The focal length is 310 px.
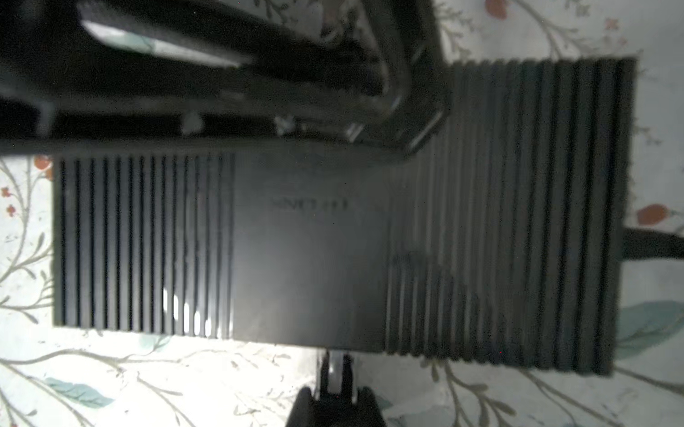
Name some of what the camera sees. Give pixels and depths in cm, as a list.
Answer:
- black network switch [318,247]: 7.4 cm

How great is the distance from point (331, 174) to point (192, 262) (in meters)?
0.042

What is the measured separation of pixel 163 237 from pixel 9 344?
0.099 m

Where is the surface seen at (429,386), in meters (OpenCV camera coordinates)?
(0.029, 0.054, 0.098)

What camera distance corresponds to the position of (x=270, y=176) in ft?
0.246

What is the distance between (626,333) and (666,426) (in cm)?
2.9

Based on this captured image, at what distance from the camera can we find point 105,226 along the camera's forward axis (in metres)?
0.081

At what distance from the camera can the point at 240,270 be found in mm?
77

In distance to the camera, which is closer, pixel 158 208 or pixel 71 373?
pixel 158 208

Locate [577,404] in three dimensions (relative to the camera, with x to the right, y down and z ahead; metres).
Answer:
(0.074, 0.056, 0.094)

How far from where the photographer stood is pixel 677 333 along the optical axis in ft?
0.298

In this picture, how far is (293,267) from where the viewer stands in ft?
0.246

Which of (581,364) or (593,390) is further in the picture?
(593,390)

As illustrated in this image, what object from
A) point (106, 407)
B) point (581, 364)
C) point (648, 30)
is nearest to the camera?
point (581, 364)

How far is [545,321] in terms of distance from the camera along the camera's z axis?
0.067 m

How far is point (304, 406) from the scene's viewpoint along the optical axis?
0.263 ft

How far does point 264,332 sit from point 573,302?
0.235ft

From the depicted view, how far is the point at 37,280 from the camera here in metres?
0.113
